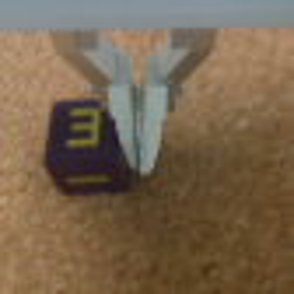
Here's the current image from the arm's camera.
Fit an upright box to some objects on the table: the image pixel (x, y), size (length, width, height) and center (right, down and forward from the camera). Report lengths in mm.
purple cube: [82, 152]; [36, 29, 43]; [-28, 2, 174] mm

